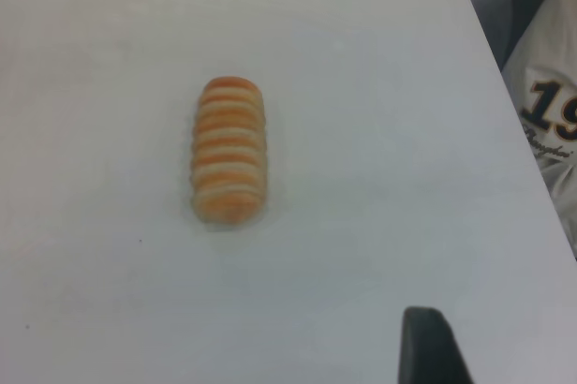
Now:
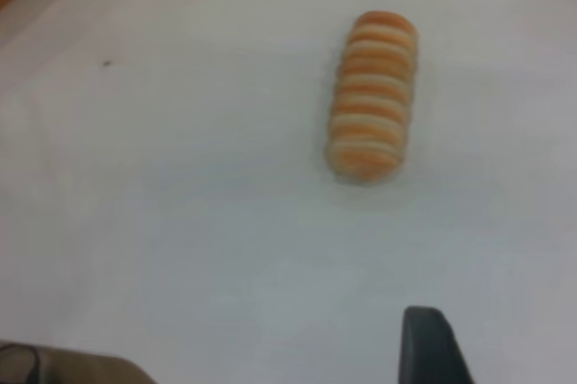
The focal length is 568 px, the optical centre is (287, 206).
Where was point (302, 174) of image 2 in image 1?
[174, 229]
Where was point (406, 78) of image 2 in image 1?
[256, 128]
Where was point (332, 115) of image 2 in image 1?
[193, 170]
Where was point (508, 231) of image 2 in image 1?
[370, 248]
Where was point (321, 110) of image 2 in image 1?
[185, 168]
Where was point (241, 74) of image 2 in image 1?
[102, 148]
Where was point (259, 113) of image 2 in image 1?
[125, 180]
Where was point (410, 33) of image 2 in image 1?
[254, 91]
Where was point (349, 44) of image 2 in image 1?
[201, 107]
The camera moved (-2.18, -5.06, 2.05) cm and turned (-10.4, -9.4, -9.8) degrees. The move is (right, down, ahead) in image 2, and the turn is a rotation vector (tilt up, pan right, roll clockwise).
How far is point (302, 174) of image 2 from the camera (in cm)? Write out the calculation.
Match in image 1: (174, 229)
Lens distortion: small
Without the rotation = (174, 229) rotated by (10.4, 9.4, 9.8) degrees = (274, 115)
Disparity in y = 115 - 174 = -59 px
Pixels from centre = 115 - 206 = -91 px
Depth = (focal length × move down - pixels from centre × move ahead) / disparity = (568 × (-5.06) - (-91) × 2.05) / (-59) = (-2874.08 - (-186.55)) / (-59) = -2687.53 / (-59) = 45.6 cm
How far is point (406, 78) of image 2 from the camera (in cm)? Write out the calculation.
Match in image 1: (256, 128)
Lens distortion: small
Without the rotation = (256, 128) rotated by (10.4, 9.4, 9.8) degrees = (374, 22)
Disparity in y = 22 - 78 = -56 px
Pixels from centre = 22 - 206 = -184 px
Depth = (focal length × move down - pixels from centre × move ahead) / disparity = (568 × (-5.06) - (-184) × 2.05) / (-56) = (-2874.08 - (-377.2)) / (-56) = -2496.88 / (-56) = 44.6 cm
